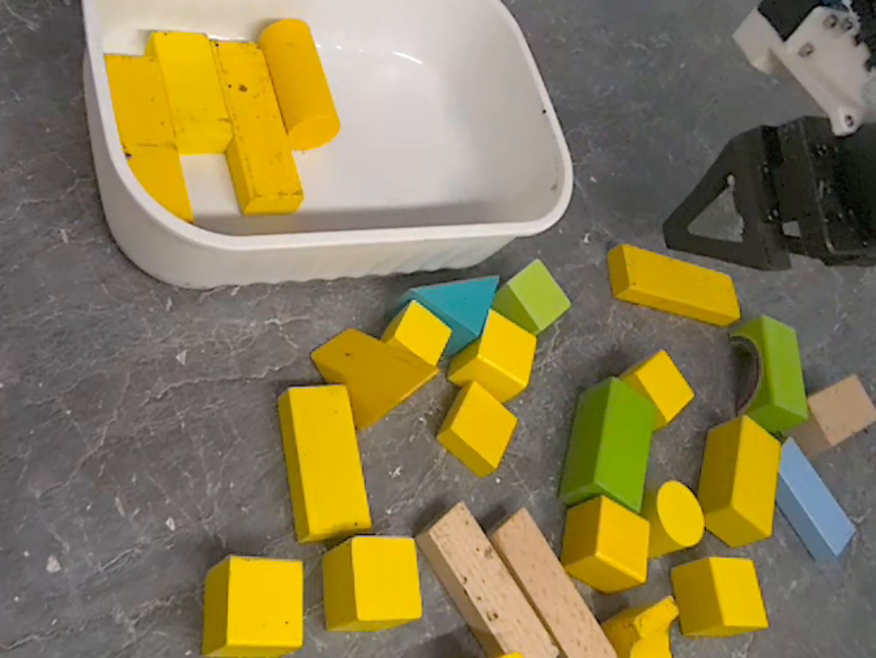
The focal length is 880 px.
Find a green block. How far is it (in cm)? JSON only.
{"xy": [617, 412], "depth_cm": 45.0}
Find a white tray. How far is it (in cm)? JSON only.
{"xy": [442, 173], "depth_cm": 50.7}
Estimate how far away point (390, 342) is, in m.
0.416
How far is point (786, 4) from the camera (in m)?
0.448
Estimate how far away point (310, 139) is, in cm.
45.5
